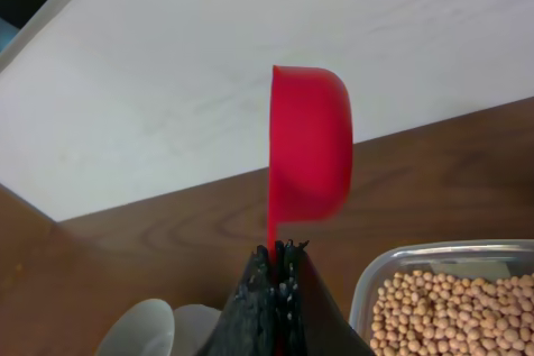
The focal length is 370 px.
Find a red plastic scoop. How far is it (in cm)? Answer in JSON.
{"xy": [310, 121], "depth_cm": 9.7}
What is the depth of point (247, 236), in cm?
50.6
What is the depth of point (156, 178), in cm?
71.9
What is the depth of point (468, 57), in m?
0.385
